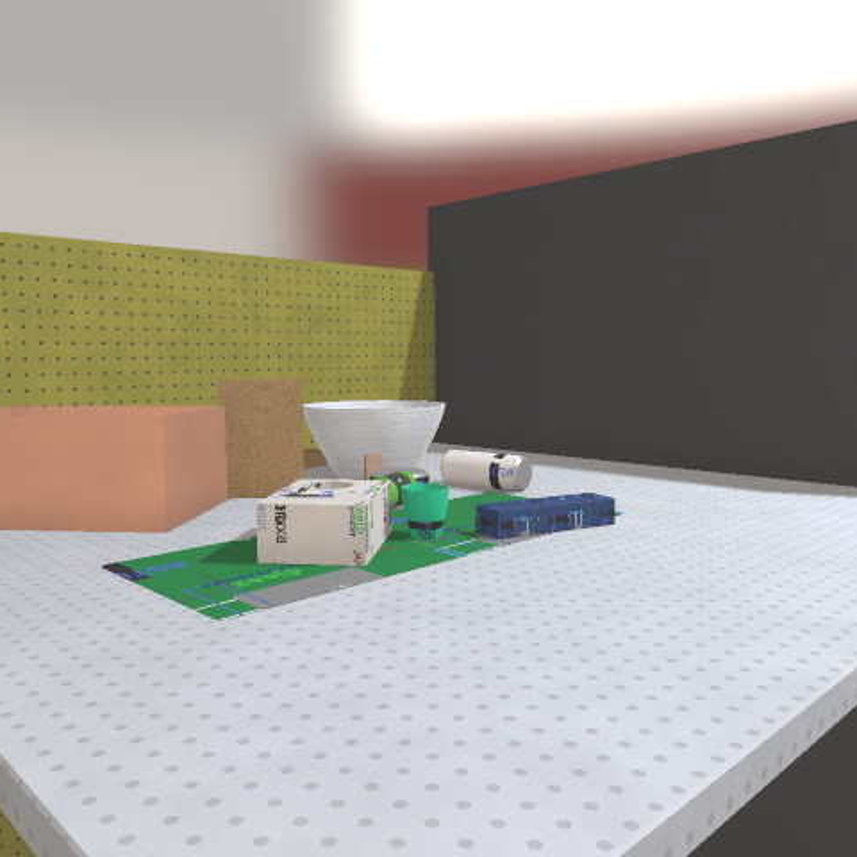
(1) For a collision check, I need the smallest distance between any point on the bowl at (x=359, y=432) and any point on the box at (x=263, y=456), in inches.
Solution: 3 inches
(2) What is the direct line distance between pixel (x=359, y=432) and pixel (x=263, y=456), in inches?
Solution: 6 inches
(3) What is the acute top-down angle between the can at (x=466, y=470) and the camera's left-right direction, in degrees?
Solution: 37°
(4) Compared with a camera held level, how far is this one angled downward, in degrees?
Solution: 5°
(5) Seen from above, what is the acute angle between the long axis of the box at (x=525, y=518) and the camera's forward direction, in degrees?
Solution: 62°
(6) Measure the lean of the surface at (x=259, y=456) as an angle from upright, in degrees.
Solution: 0°
